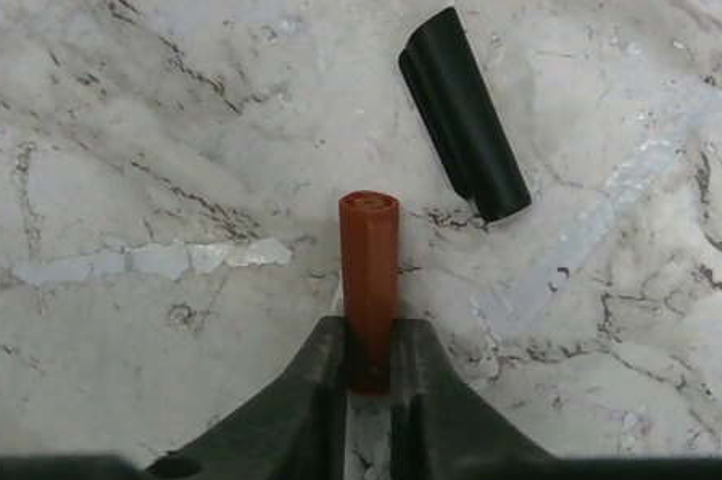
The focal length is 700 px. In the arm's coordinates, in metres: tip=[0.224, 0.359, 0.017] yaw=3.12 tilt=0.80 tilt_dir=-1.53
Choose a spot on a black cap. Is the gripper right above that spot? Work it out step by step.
Black cap: pixel (439, 65)
Going straight down, the gripper lands at: (377, 329)
Offset right in the image ≈ 0.013 m
Offset up in the image ≈ 0.054 m
Image right, in the arm's axes = (cos(yaw), sin(yaw)) = (cos(3.12), sin(3.12)) = (-1.000, 0.022)
Image up, in the arm's axes = (-sin(yaw), cos(yaw)) = (-0.022, -1.000)
Move = offset right × image right + offset up × image up = 0.013 × (-1.000, 0.022) + 0.054 × (-0.022, -1.000) = (-0.014, -0.054) m
New position = tip + move = (0.224, 0.359) + (-0.014, -0.054) = (0.210, 0.305) m
Distance to move = √((-0.014)² + (-0.054)²) = 0.056 m
Lined up (within 0.02 m)? 0.056 ≥ 0.02, so no
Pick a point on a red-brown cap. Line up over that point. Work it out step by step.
Red-brown cap: pixel (366, 208)
Going straight down, the gripper lands at: (377, 329)
Offset right in the image ≈ -0.002 m
Offset up in the image ≈ 0.026 m
Image right, in the arm's axes = (cos(yaw), sin(yaw)) = (cos(3.12), sin(3.12)) = (-1.000, 0.022)
Image up, in the arm's axes = (-sin(yaw), cos(yaw)) = (-0.022, -1.000)
Move = offset right × image right + offset up × image up = -0.002 × (-1.000, 0.022) + 0.026 × (-0.022, -1.000) = (0.001, -0.026) m
New position = tip + move = (0.224, 0.359) + (0.001, -0.026) = (0.225, 0.333) m
Distance to move = √(0.001² + (-0.026)²) = 0.026 m
Already lined up (within 0.02 m)? 0.026 ≥ 0.02, so no
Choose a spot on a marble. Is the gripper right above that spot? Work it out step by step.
Marble: pixel (63, 47)
Going straight down, the gripper lands at: (377, 329)
Offset right in the image ≈ -0.067 m
Offset up in the image ≈ 0.061 m
Image right, in the arm's axes = (cos(yaw), sin(yaw)) = (cos(3.12), sin(3.12)) = (-1.000, 0.022)
Image up, in the arm's axes = (-sin(yaw), cos(yaw)) = (-0.022, -1.000)
Move = offset right × image right + offset up × image up = -0.067 × (-1.000, 0.022) + 0.061 × (-0.022, -1.000) = (0.066, -0.062) m
New position = tip + move = (0.224, 0.359) + (0.066, -0.062) = (0.290, 0.297) m
Distance to move = √(0.066² + (-0.062)²) = 0.091 m
Lined up (within 0.02 m)? 0.091 ≥ 0.02, so no
